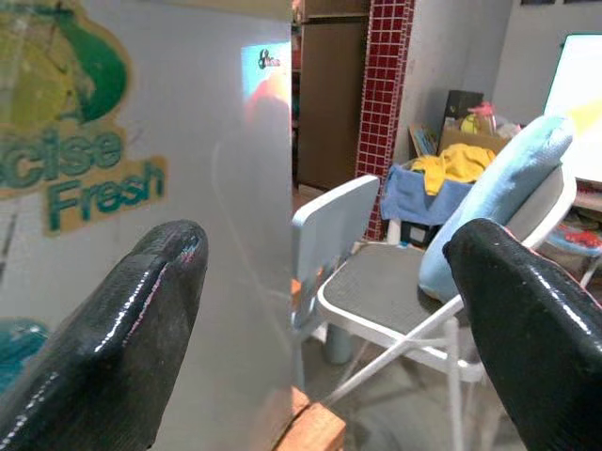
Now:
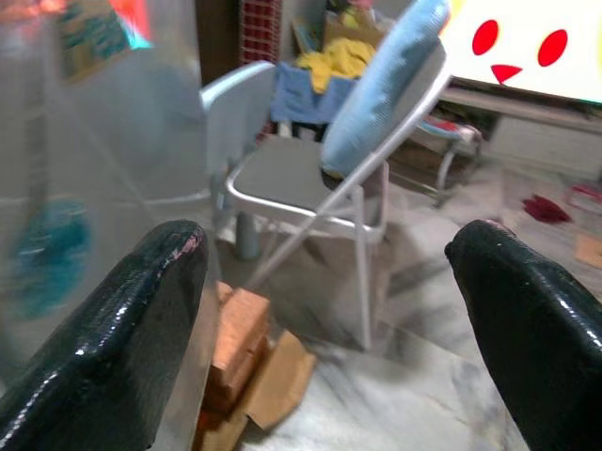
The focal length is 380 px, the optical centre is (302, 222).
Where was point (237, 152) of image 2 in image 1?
[332, 259]
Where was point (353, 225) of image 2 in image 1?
[446, 359]
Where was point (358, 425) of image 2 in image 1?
out of view
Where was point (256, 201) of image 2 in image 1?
[342, 314]
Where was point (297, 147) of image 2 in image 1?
[397, 257]
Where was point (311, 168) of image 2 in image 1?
[408, 284]
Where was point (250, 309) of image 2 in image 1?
[323, 430]
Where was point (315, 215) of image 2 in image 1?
[404, 340]
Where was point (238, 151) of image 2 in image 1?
[333, 258]
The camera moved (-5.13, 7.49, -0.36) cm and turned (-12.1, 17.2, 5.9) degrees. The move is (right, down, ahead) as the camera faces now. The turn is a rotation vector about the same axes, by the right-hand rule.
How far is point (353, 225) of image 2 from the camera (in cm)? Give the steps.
Same point in image 1: (446, 359)
Lens distortion: small
Corrected for the turn = (446, 359) rotated by (12.1, -17.2, -5.9) degrees = (330, 259)
Shift in y = 259 - 225 = 34 px
Pixels from centre = 259 - 222 = 37 px
Depth = (focal length * move down - pixels from centre * move ahead) / shift = (380 * 7.49 - 37 * (-0.36)) / 34 = (2846.2 - (-13.32)) / 34 = 2859.52 / 34 = 84.1 cm
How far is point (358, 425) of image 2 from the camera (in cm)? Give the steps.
Same point in image 1: out of view, so can't triangulate
Estimated depth ≈ 86.5 cm
